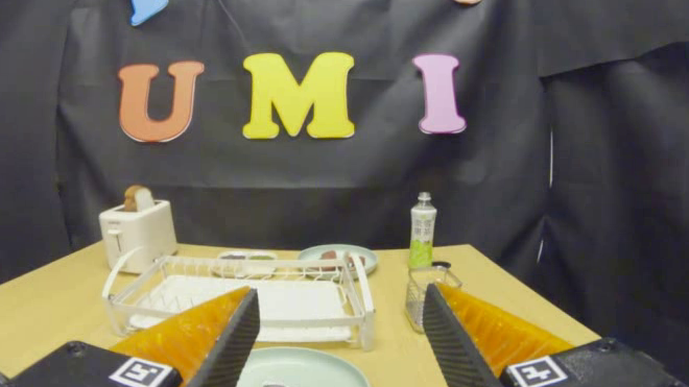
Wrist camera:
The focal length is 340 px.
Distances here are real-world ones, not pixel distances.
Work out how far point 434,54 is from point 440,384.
1045 mm

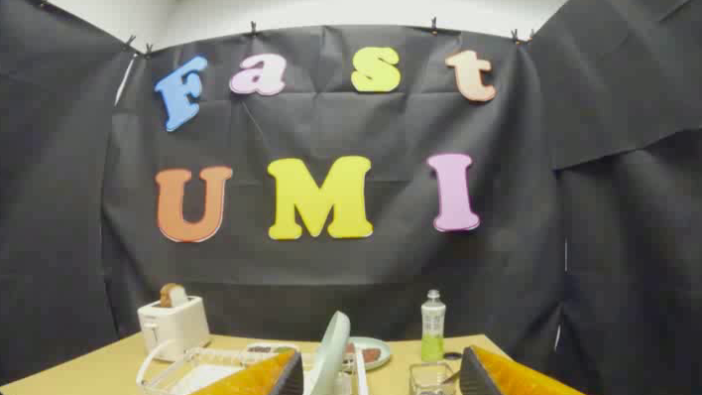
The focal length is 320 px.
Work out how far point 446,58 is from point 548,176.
694 mm

